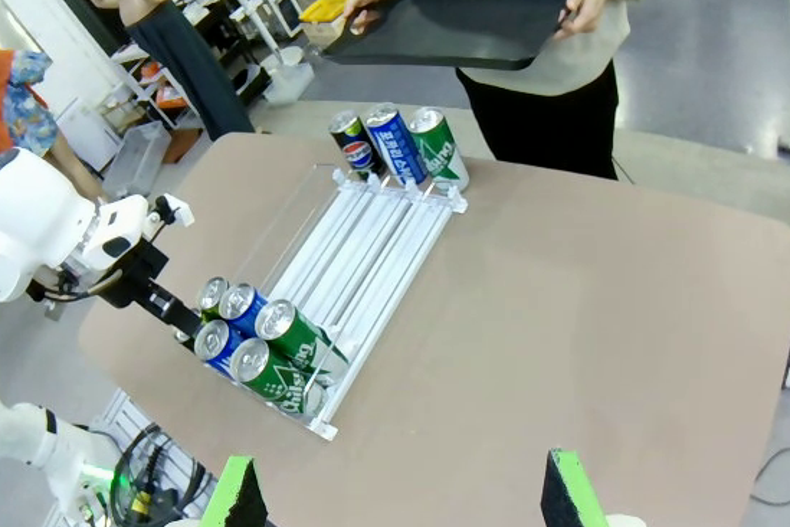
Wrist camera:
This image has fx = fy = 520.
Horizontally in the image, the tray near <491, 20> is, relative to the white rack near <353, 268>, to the right.
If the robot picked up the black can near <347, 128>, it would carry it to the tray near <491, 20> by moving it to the right in the frame.
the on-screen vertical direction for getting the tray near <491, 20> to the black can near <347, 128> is down
